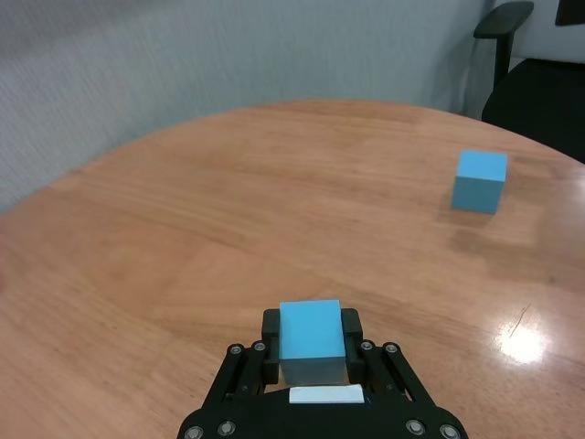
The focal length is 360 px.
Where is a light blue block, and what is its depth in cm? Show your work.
Location: (480, 178)
Edges: (475, 211), (484, 152)
Size in pixels = √((484 - 475)² + (211 - 152)²) = 60 px
True size ≈ 4.1 cm
Distance = focal length × true size / size in pixels = 360 × 4.1 / 60 = 24.6 cm
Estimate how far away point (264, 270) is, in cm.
25.4
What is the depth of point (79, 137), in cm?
40.3
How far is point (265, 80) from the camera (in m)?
0.563
